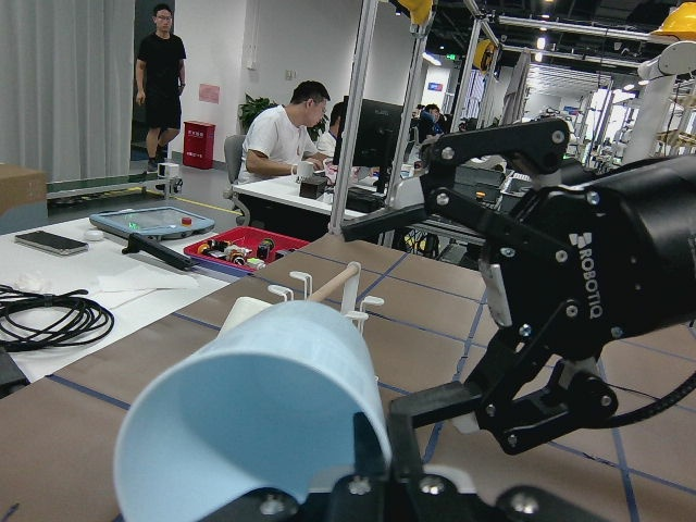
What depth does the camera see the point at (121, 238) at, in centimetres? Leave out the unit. 137.1
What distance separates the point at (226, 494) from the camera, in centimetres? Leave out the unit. 17.0
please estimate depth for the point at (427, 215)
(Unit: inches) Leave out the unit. 8.4
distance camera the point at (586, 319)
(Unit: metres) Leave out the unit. 0.228
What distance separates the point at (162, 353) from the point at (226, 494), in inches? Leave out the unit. 24.3
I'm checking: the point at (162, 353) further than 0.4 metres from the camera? Yes.
